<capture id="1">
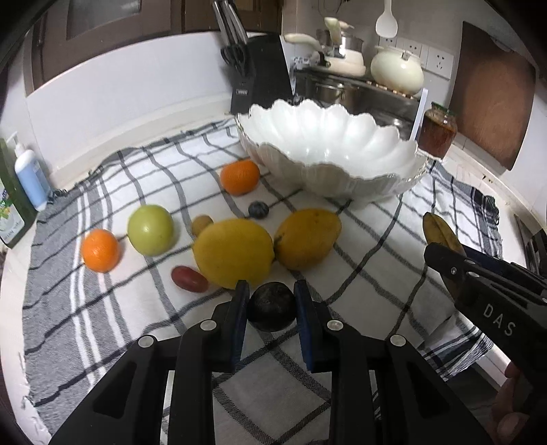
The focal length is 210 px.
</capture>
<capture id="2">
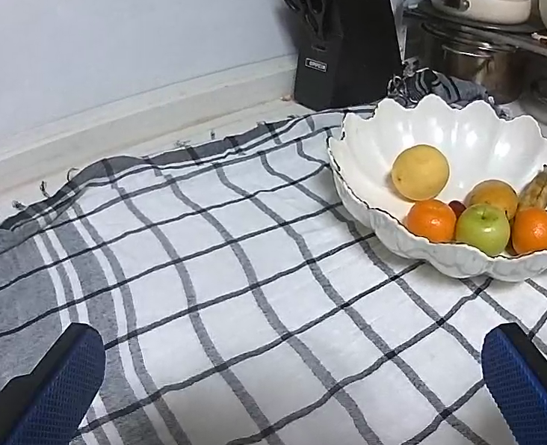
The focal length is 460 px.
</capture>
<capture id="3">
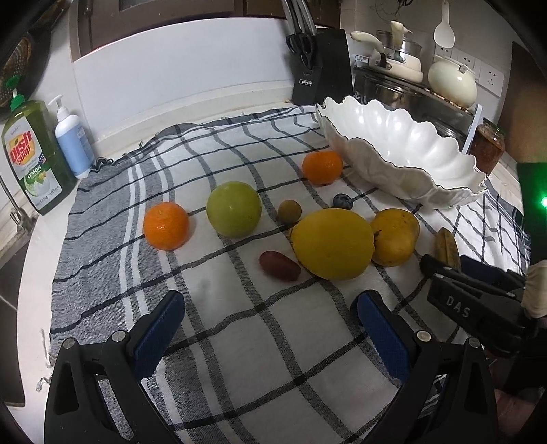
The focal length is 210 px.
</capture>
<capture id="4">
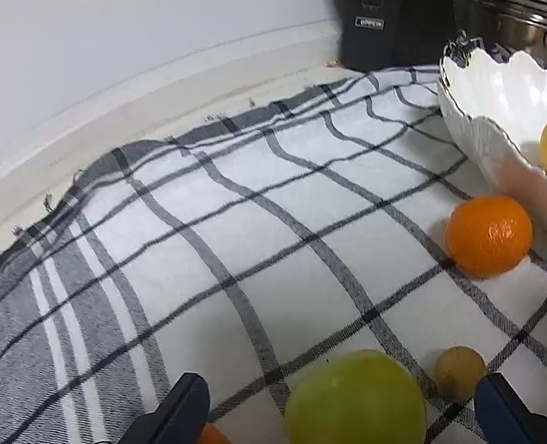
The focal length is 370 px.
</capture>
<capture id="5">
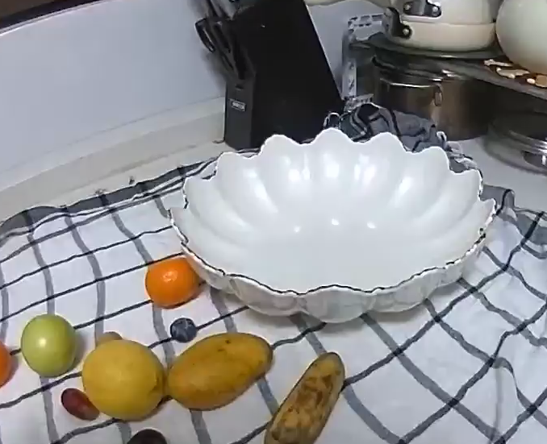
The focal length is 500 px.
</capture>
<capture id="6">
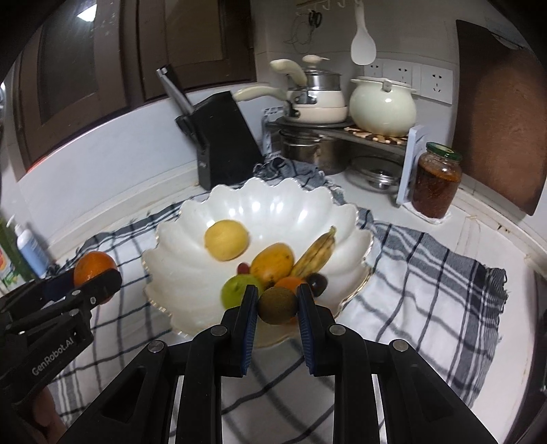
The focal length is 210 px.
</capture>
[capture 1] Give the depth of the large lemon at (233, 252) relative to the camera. I'd estimate 14.0 cm.
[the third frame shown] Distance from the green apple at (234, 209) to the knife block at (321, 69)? It's about 43.3 cm.
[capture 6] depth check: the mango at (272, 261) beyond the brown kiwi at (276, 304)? Yes.
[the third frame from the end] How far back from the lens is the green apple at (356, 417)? Depth: 9.4 cm.
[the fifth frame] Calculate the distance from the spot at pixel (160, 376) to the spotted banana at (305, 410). About 10.2 cm.
